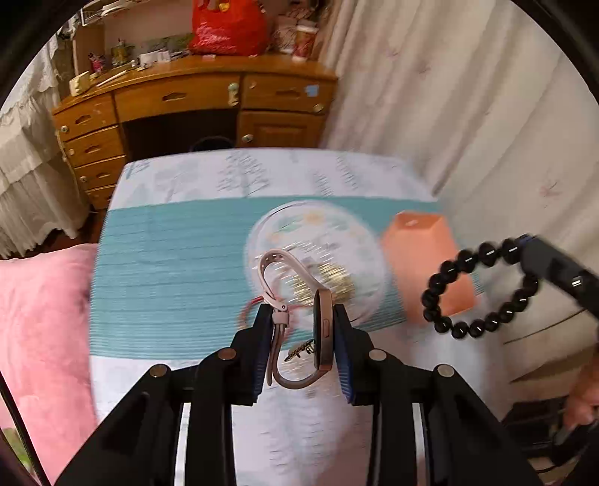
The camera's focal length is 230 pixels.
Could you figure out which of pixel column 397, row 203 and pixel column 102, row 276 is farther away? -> pixel column 397, row 203
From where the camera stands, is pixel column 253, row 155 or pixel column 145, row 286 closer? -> pixel column 145, row 286
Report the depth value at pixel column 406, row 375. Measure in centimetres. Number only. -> 6.6
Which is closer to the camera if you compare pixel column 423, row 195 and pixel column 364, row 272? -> pixel column 364, row 272
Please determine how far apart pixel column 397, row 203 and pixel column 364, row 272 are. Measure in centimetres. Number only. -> 19.3
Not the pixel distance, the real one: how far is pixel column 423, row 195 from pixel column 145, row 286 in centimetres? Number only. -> 56.1
